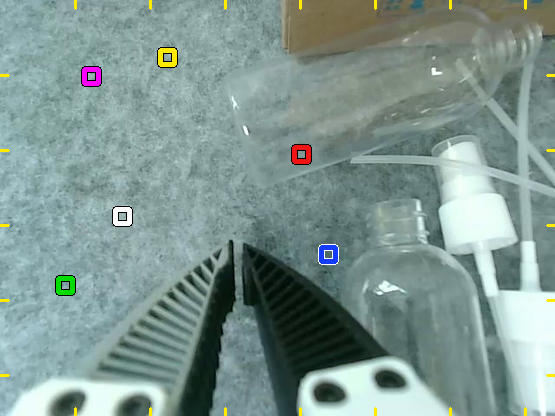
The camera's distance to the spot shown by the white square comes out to 0.189 meters.
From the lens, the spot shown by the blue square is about 0.178 meters away.
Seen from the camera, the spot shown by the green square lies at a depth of 0.185 meters.
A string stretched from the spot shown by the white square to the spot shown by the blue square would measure 0.100 meters.
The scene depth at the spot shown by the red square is 0.174 meters.
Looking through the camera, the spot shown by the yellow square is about 0.201 meters away.
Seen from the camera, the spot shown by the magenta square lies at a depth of 0.202 meters.
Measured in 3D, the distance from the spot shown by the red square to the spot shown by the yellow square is 0.090 meters.
